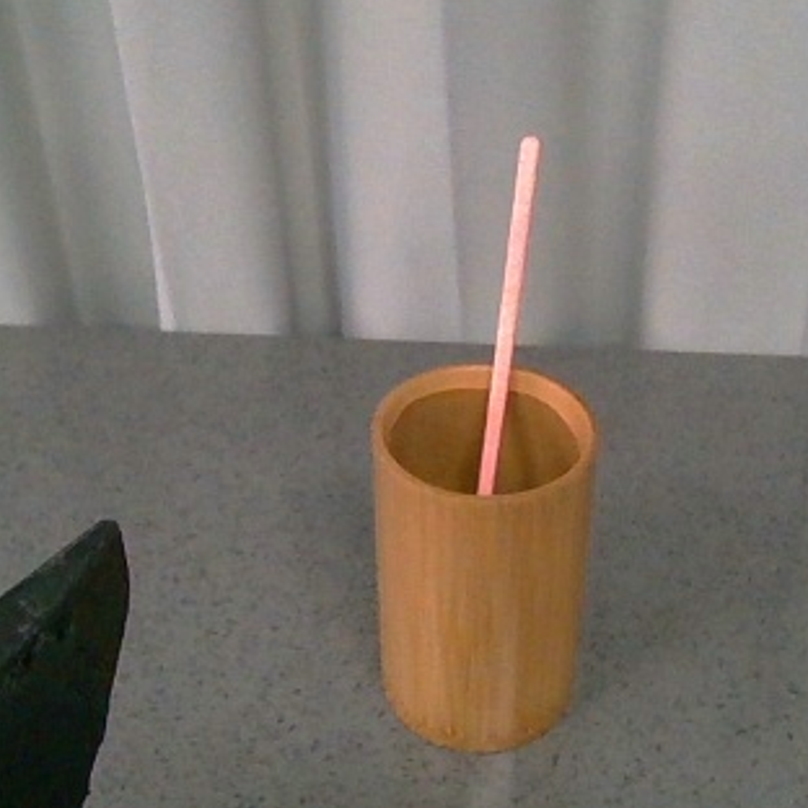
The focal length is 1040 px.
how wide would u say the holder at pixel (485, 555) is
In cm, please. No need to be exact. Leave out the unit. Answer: 7
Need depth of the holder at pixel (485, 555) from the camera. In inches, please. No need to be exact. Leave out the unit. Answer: 14
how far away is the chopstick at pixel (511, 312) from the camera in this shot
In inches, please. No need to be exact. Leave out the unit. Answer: 16
